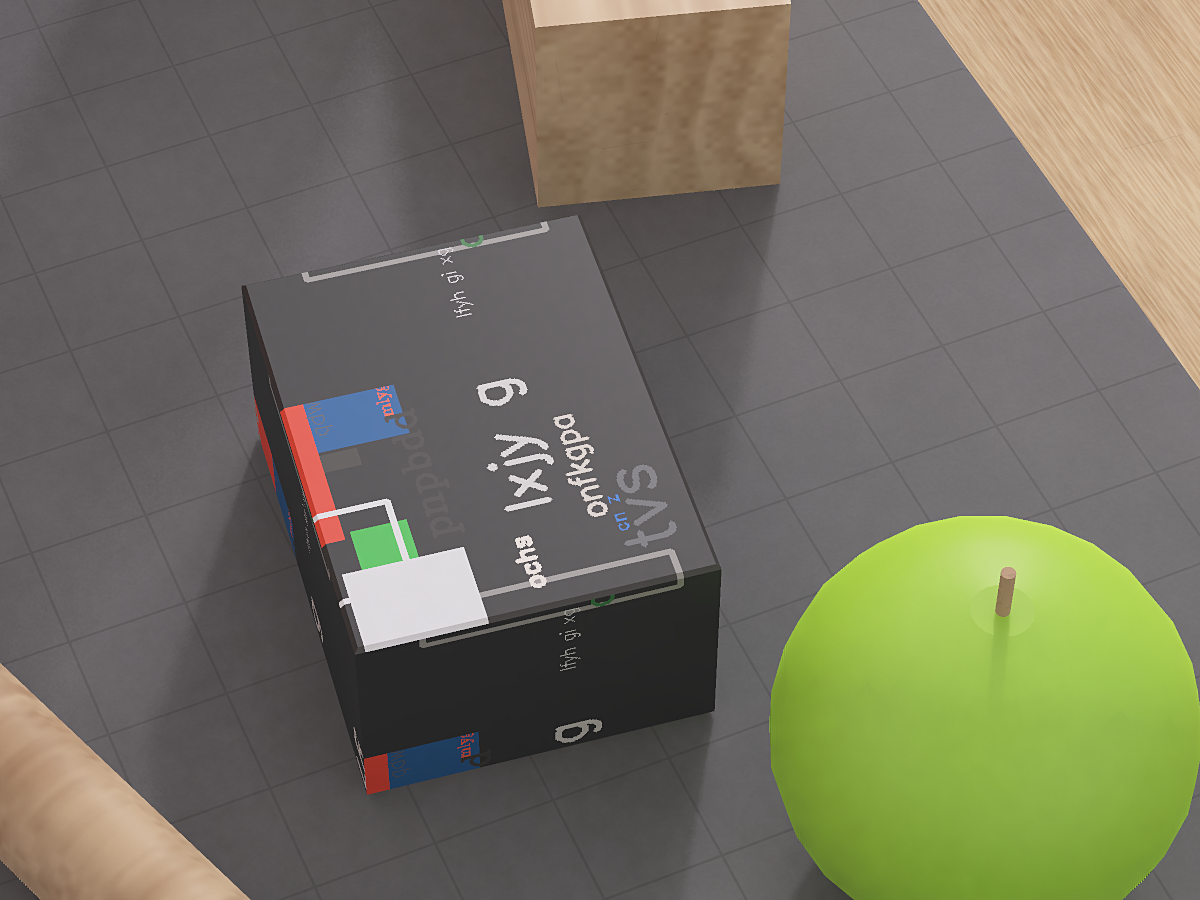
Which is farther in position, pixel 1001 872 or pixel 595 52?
pixel 595 52

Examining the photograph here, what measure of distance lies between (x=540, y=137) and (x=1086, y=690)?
19.6 cm

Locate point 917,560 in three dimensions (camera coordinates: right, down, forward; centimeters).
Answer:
(5.3, 1.8, 57.8)

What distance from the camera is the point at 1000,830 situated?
559 millimetres

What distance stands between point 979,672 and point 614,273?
17.3cm

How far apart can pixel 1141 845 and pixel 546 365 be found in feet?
0.464

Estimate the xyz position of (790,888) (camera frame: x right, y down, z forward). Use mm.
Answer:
(34, 78, 612)

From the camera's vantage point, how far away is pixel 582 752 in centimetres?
63.0

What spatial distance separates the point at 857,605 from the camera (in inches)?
22.65

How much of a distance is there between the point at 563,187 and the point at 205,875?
189 mm

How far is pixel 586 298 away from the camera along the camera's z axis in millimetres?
641

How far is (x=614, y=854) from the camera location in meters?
0.616

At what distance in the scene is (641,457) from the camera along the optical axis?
0.617 m

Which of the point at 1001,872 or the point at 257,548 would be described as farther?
the point at 257,548

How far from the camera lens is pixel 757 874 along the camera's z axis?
24.16 inches

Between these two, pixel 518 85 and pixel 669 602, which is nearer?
pixel 669 602

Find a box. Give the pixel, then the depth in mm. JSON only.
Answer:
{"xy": [482, 502], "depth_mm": 611}

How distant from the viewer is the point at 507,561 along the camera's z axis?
23.71 inches
